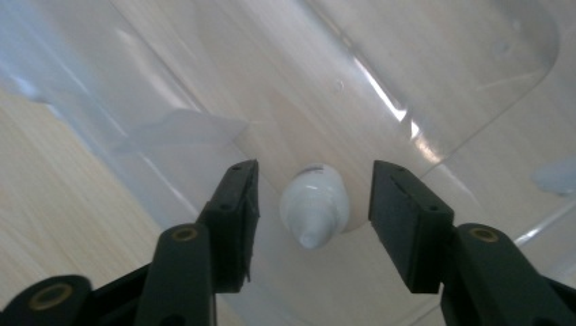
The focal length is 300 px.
Quick one: pixel (x=140, y=283) or pixel (x=315, y=137), which is farther out from the camera?
Answer: pixel (x=315, y=137)
Quick one: pixel (x=63, y=302) or pixel (x=406, y=124), which is farther out from the camera?
Answer: pixel (x=406, y=124)
Camera-to-pixel (x=194, y=90) range? Use inches. Round it. Say it as you would aloud.
Answer: seven inches
What's the distance from my viewpoint to pixel (x=155, y=80)? Use inches. Round it. Say it as you would aloud.
Answer: seven inches
